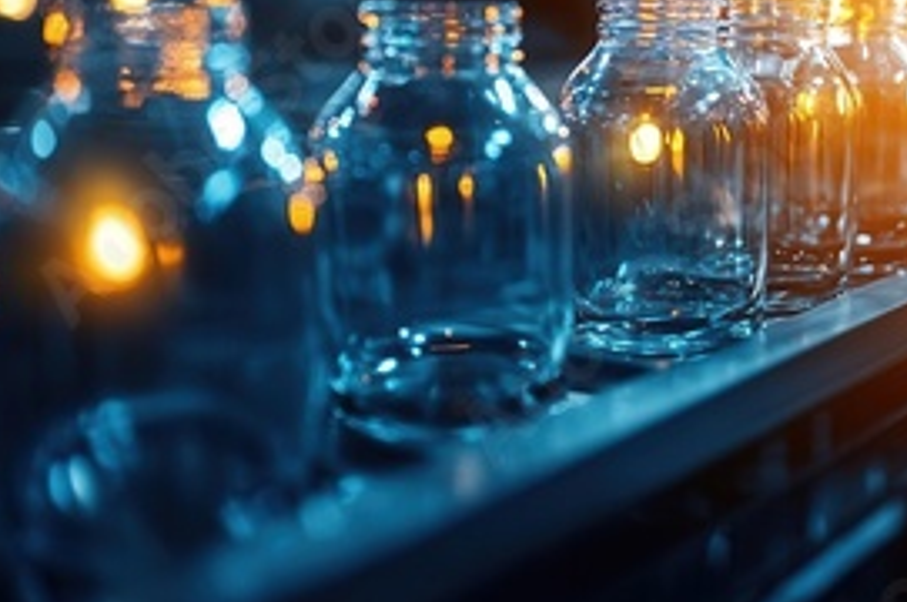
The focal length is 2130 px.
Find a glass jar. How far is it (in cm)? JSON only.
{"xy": [152, 306], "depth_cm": 53.6}
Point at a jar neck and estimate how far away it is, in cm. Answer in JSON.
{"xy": [148, 55], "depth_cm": 55.0}
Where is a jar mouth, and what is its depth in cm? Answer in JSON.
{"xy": [443, 11], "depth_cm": 59.5}
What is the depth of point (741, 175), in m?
0.680
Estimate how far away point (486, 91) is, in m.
0.615
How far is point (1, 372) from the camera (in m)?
0.527
